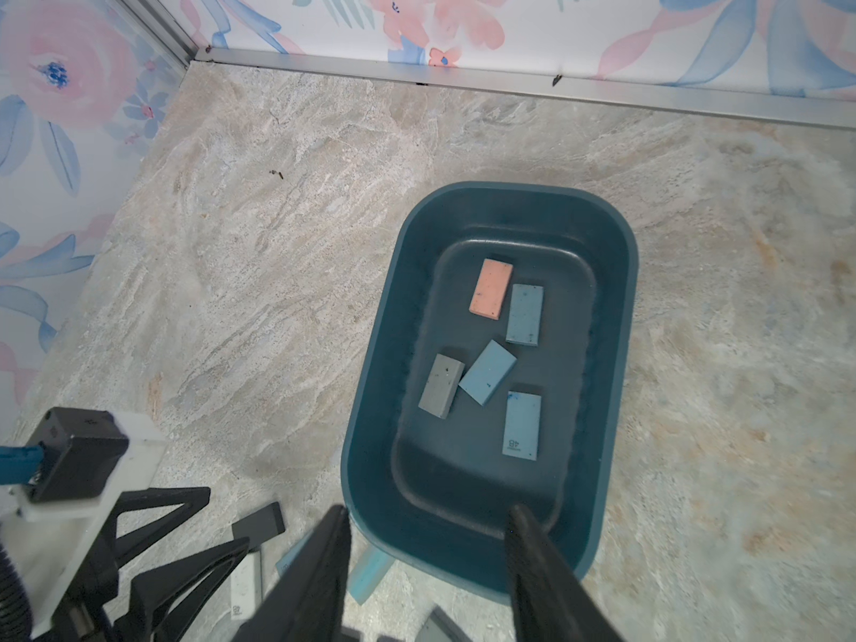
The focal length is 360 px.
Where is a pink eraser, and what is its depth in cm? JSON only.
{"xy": [494, 275], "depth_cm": 30.1}
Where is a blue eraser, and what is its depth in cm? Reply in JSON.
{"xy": [494, 362], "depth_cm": 28.4}
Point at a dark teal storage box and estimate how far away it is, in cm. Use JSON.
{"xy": [434, 484], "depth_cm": 28.5}
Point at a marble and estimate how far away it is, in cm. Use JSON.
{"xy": [787, 520], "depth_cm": 22.8}
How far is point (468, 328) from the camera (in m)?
0.306
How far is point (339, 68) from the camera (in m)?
0.443
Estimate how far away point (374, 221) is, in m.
0.362
